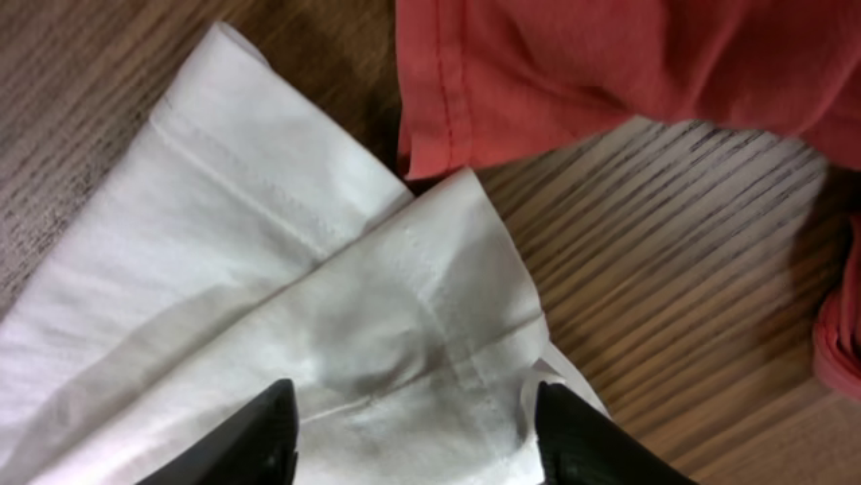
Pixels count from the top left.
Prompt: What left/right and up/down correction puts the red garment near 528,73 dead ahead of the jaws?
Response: right by 2.1 cm, up by 6.5 cm

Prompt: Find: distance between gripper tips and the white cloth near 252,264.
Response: around 5.3 cm

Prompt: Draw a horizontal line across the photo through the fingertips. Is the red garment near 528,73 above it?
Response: yes

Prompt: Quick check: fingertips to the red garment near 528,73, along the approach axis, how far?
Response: around 2.4 cm

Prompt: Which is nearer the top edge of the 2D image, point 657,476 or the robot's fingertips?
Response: the robot's fingertips

